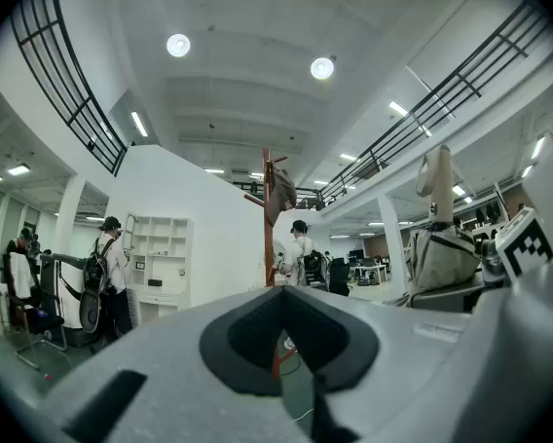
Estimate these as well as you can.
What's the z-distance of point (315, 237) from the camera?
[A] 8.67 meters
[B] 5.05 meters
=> B
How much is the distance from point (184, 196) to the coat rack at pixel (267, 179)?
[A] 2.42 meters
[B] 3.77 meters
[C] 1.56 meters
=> A
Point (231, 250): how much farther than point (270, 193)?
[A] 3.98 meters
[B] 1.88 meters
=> B
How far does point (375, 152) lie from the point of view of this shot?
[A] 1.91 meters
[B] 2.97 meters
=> B
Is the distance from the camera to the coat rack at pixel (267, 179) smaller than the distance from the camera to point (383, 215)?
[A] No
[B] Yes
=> B
